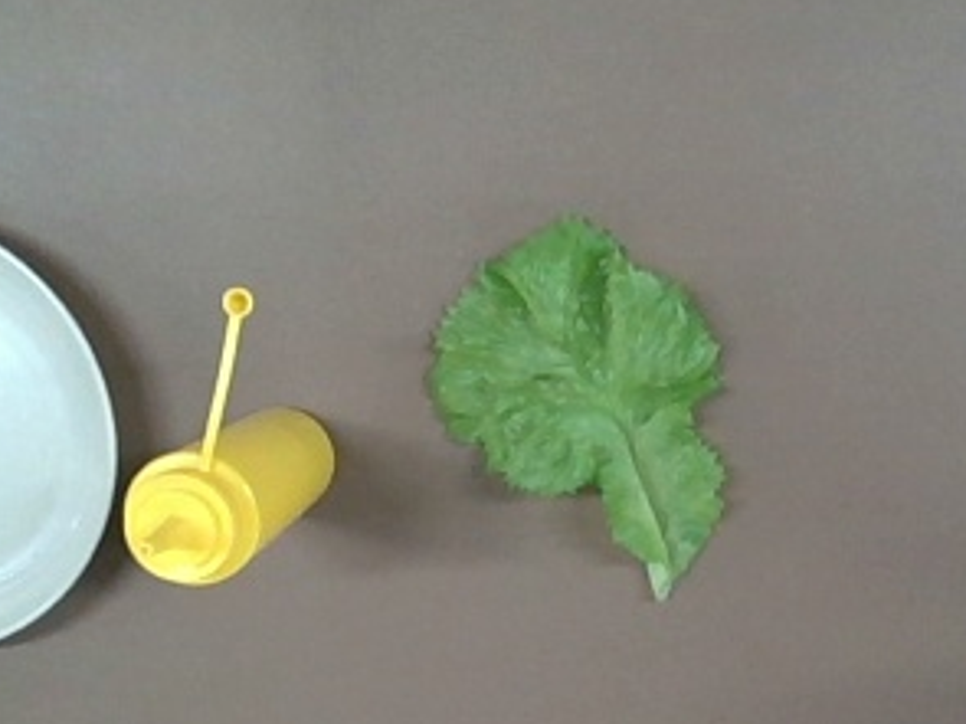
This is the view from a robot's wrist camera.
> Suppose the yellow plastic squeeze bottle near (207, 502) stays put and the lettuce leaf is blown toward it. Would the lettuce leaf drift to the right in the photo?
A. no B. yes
A. no
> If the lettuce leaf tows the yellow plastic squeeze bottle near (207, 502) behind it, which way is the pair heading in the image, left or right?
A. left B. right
B. right
